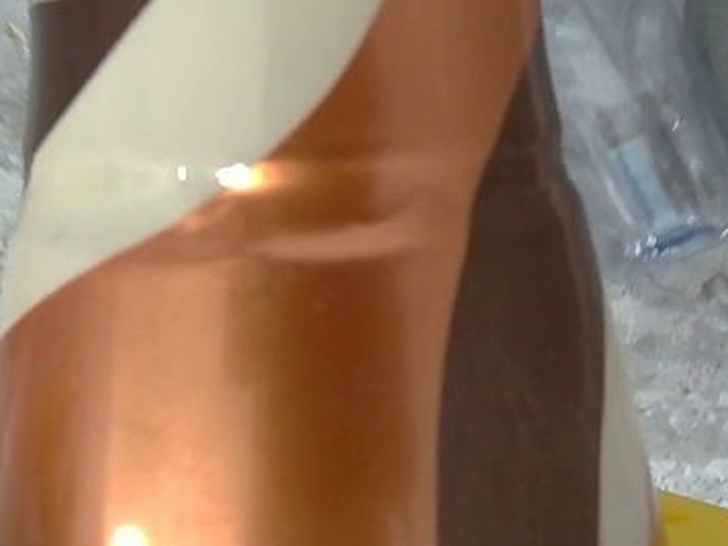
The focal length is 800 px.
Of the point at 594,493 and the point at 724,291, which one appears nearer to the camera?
the point at 594,493

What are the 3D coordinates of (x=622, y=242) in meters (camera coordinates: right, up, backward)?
(0.086, 0.011, -0.269)

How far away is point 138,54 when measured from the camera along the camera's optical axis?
0.178 ft

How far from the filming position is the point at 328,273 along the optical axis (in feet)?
0.173

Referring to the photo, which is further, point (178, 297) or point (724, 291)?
point (724, 291)

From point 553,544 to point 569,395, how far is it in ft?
0.034

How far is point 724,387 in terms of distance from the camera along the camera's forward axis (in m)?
0.265

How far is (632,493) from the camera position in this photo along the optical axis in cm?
6.3

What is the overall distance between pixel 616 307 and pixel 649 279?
1.5 cm

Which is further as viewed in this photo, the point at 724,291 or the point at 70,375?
the point at 724,291

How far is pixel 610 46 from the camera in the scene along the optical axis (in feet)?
0.903

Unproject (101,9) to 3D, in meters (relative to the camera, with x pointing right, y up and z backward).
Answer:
(-0.019, 0.019, -0.055)

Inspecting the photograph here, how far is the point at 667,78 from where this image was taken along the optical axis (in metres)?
0.274

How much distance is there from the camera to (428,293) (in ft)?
0.179

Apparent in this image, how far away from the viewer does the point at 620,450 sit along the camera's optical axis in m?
0.063

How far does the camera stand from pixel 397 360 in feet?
0.174

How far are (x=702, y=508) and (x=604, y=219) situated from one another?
0.195m

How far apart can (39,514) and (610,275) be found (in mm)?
237

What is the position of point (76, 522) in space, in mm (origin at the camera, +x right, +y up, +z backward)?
(-19, -16, -52)
